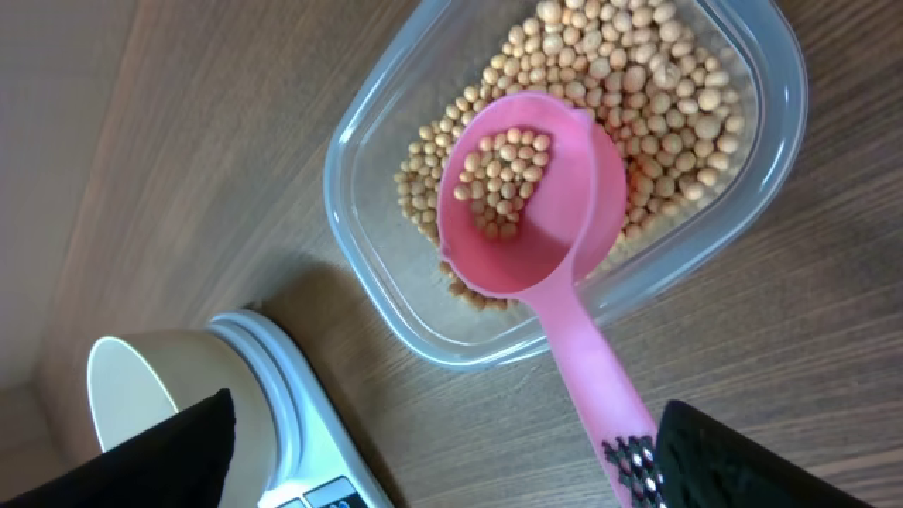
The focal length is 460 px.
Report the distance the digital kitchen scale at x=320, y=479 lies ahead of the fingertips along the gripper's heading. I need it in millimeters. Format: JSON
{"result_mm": 165}
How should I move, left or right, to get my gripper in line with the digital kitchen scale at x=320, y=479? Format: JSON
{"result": "left"}
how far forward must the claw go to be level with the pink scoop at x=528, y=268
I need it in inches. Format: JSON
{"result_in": 3.6}
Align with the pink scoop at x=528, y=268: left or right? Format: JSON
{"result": "right"}
